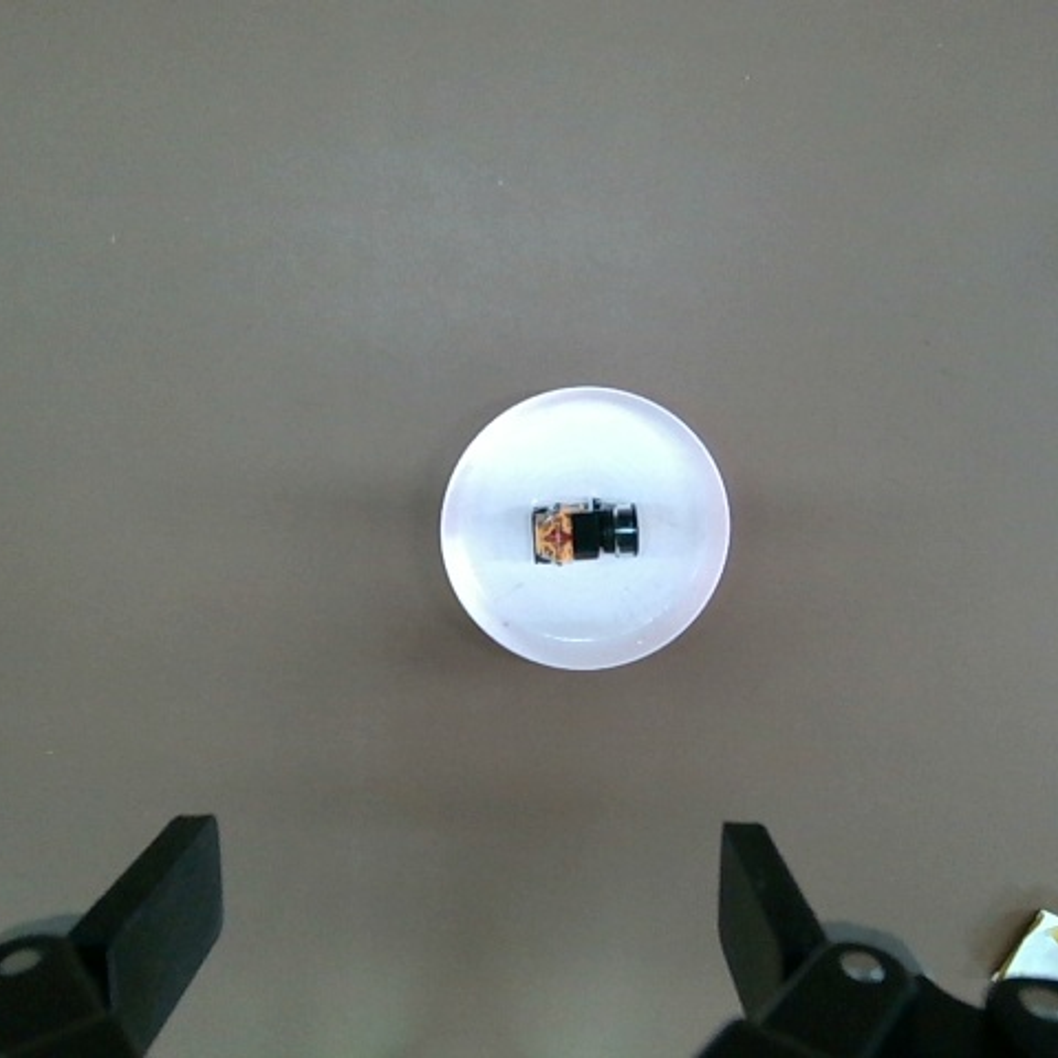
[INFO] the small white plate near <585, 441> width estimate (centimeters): 18
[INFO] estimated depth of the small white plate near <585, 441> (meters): 0.55
